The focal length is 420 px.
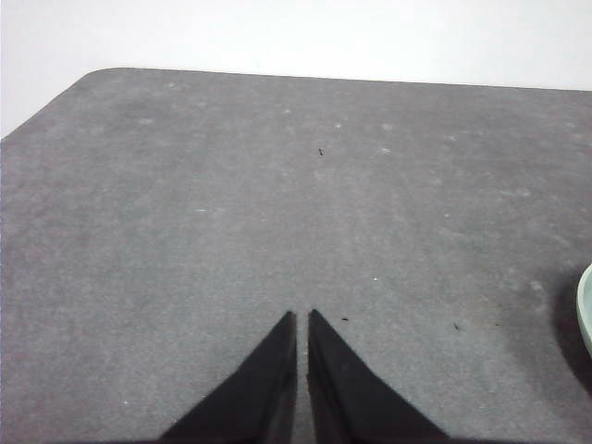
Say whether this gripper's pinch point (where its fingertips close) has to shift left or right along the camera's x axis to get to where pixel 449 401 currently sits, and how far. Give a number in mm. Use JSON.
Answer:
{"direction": "right", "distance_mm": 79}

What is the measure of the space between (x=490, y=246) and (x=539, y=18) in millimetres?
509

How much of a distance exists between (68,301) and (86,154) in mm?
213

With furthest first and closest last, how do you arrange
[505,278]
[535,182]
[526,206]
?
[535,182], [526,206], [505,278]

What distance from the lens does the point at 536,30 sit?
0.668m

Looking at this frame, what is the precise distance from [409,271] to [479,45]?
0.525m

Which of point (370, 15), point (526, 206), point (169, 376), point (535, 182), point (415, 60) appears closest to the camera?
point (169, 376)

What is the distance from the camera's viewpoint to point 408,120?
22.19 inches

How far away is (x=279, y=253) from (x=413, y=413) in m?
0.252

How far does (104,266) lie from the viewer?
29.9cm

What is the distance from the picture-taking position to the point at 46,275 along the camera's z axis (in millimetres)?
289

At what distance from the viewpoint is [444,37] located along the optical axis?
66.7cm

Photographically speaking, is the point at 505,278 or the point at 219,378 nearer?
the point at 219,378

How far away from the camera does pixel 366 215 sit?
373 millimetres

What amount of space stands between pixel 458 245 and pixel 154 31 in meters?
0.554

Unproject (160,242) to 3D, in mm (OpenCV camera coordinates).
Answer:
(-110, 16, 324)

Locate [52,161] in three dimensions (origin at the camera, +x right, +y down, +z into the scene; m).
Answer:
(-0.246, -0.060, 0.415)

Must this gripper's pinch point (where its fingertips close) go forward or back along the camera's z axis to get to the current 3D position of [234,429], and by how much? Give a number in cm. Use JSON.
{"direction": "back", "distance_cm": 5.4}

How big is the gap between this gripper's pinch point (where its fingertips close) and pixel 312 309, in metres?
0.158

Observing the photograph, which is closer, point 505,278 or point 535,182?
point 505,278

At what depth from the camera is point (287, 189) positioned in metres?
0.402

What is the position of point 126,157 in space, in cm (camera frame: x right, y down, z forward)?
(-18.1, -6.7, 43.2)

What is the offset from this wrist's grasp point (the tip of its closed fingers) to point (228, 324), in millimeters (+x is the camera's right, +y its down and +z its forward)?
(-48, 34, 141)

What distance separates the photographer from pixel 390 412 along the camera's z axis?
72 millimetres

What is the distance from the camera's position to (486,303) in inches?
11.52

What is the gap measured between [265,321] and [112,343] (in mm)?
91

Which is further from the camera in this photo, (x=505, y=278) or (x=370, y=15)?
(x=370, y=15)
